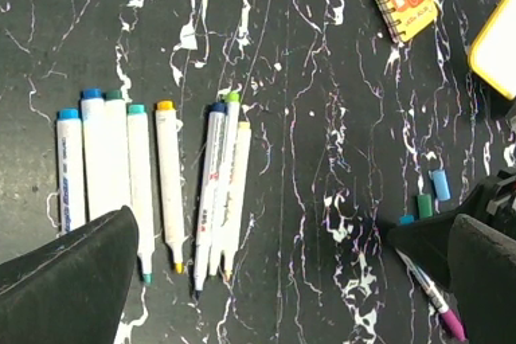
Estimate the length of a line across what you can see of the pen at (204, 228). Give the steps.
Actual span ≈ 13.5 cm
Opposite edges: (197, 299), (217, 102)
Span in the image = √((217 − 197)² + (299 − 102)²) = 198 px
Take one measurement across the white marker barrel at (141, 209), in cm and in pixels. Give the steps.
Actual span ≈ 11.1 cm
Opposite edges: (136, 105), (146, 283)
Span in the image = √((146 − 136)² + (283 − 105)²) = 178 px
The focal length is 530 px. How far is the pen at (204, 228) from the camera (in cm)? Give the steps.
Depth = focal length × actual span ÷ span in the image = 530 × 13.5 ÷ 198 = 36.1 cm
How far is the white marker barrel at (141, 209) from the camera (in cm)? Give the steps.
Depth = focal length × actual span ÷ span in the image = 530 × 11.1 ÷ 178 = 33.1 cm
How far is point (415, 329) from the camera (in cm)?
49.3
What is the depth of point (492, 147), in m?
0.616
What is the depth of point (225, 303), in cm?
36.6
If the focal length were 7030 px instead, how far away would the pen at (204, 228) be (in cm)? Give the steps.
Depth = focal length × actual span ÷ span in the image = 7030 × 13.5 ÷ 198 = 479.3 cm
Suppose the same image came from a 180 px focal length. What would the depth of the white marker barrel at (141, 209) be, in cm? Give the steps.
Depth = focal length × actual span ÷ span in the image = 180 × 11.1 ÷ 178 = 11.2 cm
